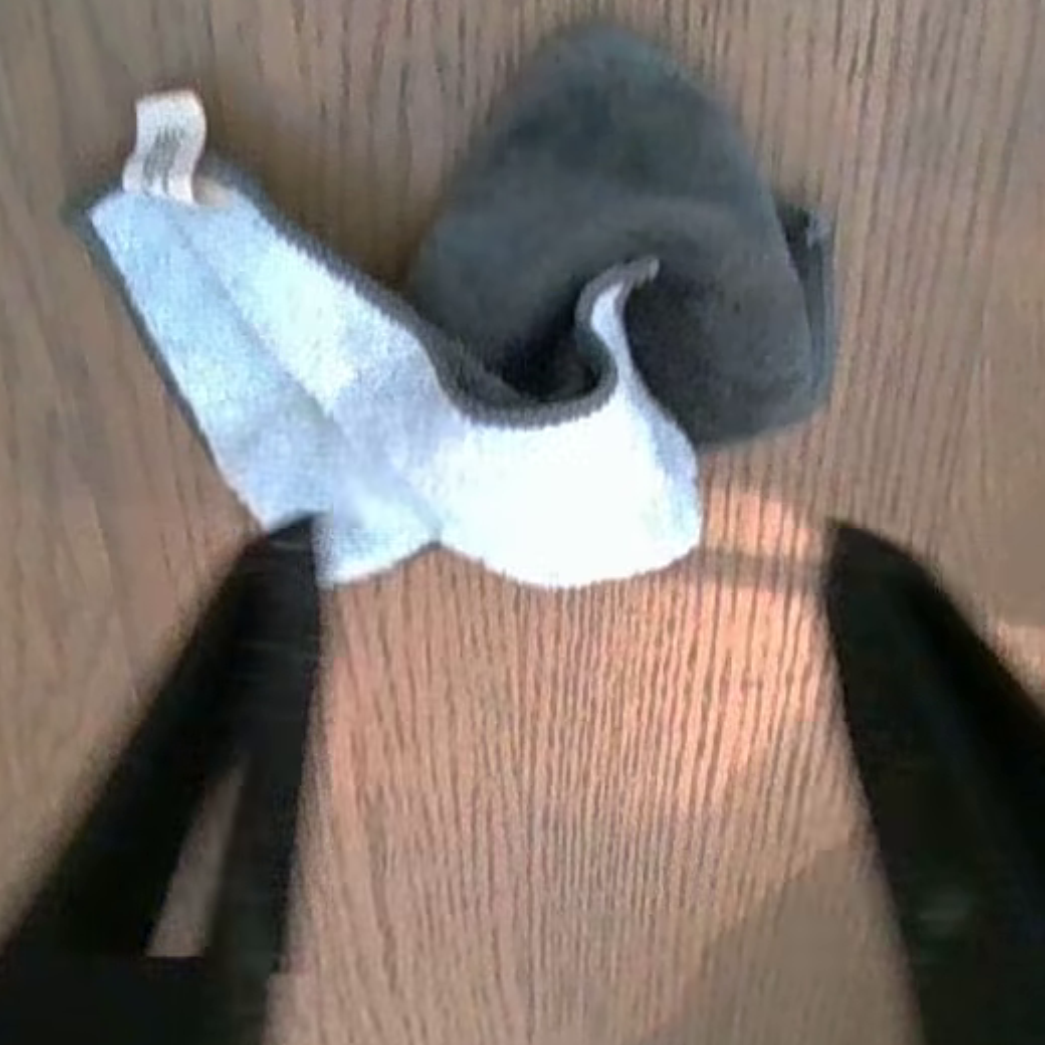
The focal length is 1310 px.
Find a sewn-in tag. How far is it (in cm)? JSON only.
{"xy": [163, 163], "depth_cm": 32.6}
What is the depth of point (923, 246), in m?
0.344
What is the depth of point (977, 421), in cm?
37.1
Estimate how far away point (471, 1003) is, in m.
0.519
